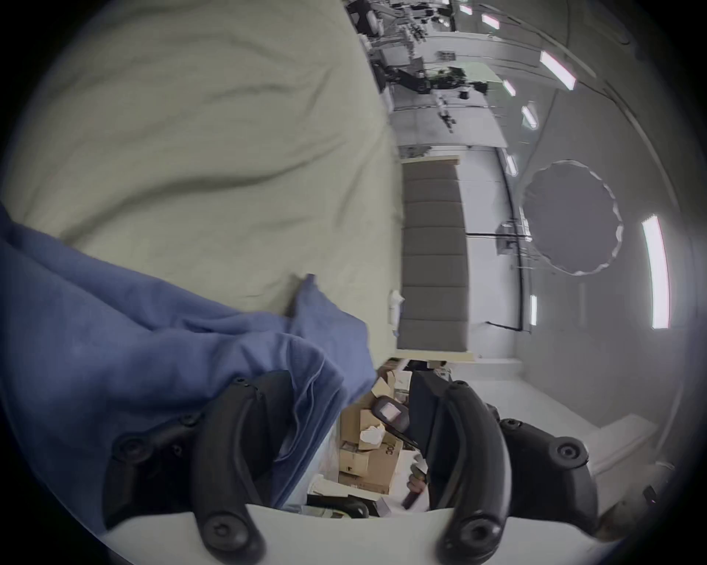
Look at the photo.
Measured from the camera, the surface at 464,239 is 40.1 inches away.
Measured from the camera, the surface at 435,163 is 43.8 inches away.
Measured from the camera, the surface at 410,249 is 41.7 inches away.
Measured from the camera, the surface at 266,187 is 8.6 inches away.
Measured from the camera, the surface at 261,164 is 7.9 inches away.
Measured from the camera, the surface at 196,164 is 4.6 inches away.
